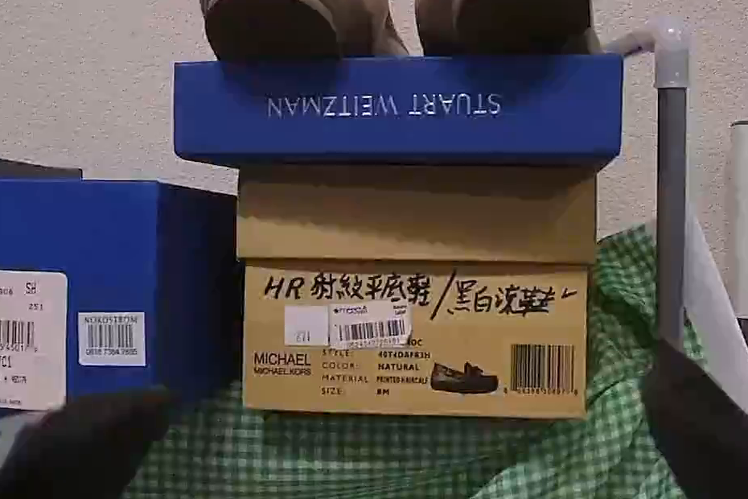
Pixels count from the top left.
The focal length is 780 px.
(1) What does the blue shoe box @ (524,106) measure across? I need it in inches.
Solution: Approximately 1.5 in.
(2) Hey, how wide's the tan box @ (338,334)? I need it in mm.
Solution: Approximately 62 mm.
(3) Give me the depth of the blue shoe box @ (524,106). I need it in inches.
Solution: Approximately 10.8 in.
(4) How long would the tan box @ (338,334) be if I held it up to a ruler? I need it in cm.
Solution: Approximately 13.9 cm.
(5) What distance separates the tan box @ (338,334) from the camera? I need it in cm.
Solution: Approximately 31.6 cm.
